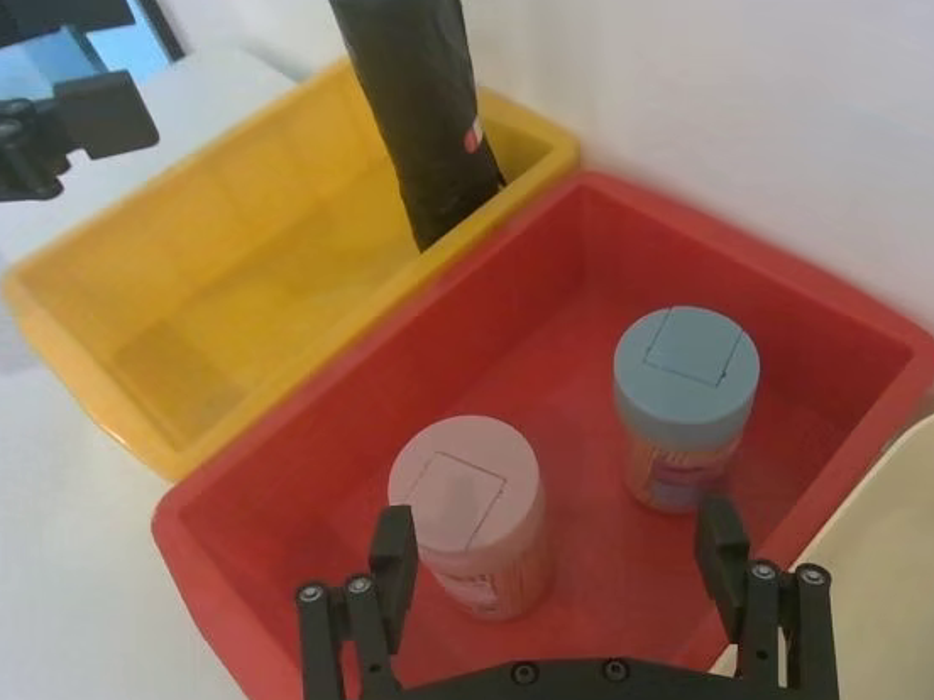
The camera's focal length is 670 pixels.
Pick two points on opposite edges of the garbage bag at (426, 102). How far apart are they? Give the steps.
Actual span ≈ 4.3 cm
Edge pixels: (376, 121), (473, 86)
Span in pixels = √((473 - 376)² + (121 - 86)²) = 103 px
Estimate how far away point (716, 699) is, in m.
0.106
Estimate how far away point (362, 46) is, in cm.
24.9
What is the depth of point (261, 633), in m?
0.206
